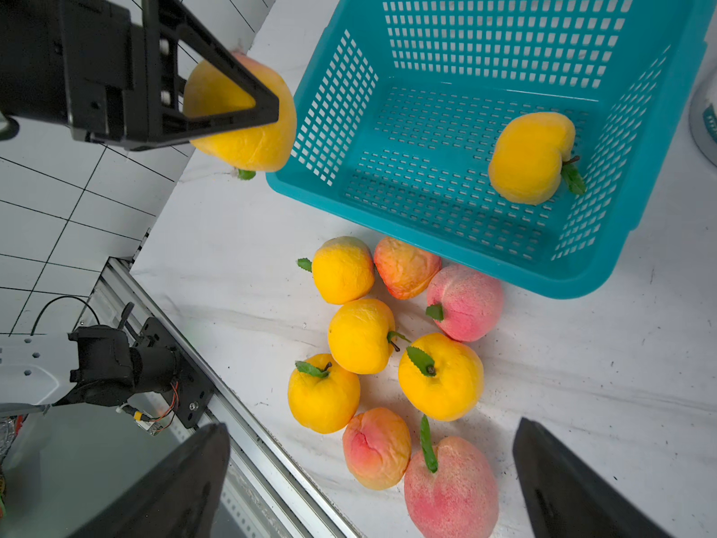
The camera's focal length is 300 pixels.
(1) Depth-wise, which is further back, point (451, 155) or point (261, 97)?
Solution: point (451, 155)
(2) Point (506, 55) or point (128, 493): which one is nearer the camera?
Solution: point (128, 493)
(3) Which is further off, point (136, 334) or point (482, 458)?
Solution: point (136, 334)
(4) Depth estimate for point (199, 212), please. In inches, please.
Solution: 22.3
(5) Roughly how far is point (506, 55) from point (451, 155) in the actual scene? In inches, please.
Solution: 4.4
